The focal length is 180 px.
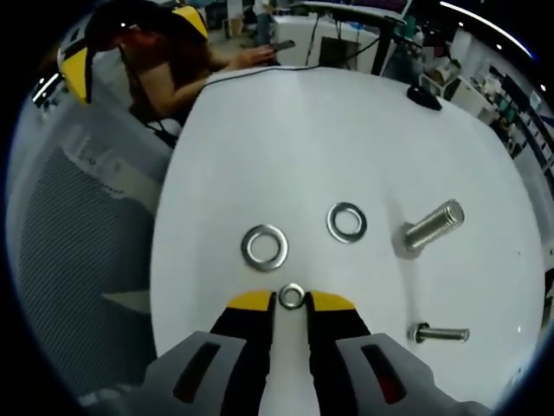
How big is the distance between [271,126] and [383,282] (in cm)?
20.0

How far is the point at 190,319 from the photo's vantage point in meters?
0.11

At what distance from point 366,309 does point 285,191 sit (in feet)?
0.40

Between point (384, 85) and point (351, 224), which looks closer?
point (351, 224)

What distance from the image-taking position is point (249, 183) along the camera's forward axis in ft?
0.54

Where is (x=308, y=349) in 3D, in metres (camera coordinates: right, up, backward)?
(0.018, -0.099, -0.104)

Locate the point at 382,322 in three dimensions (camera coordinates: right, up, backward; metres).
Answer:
(0.078, -0.087, -0.110)

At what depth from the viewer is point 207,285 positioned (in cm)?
12.5

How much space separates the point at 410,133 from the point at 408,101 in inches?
5.36

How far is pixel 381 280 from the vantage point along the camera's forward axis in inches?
4.95

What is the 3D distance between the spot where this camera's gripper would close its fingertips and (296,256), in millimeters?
31

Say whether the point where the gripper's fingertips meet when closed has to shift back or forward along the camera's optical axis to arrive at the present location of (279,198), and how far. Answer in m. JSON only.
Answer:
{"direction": "forward", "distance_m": 0.033}

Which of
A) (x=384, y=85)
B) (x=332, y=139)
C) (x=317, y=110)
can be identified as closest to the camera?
(x=332, y=139)

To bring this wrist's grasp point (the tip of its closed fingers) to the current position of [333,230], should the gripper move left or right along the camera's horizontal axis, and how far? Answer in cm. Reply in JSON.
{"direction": "right", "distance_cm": 3.6}

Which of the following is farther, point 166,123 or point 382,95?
point 166,123

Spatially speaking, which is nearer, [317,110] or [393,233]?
[393,233]

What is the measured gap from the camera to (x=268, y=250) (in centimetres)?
13.8

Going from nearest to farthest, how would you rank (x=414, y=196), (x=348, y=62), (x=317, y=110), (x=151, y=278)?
(x=151, y=278), (x=414, y=196), (x=317, y=110), (x=348, y=62)

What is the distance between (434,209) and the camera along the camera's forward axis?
0.15 meters

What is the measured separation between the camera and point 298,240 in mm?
142

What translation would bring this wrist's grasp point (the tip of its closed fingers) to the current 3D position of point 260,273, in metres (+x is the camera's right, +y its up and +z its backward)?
(-0.021, 0.016, -0.005)

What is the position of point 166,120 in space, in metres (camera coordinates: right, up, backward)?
(-0.355, 0.279, -0.425)

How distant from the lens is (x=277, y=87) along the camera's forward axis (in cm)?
25.1

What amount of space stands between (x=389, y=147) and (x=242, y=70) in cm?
32.3

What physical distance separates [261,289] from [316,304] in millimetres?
51

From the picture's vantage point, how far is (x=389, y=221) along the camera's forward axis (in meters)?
0.15
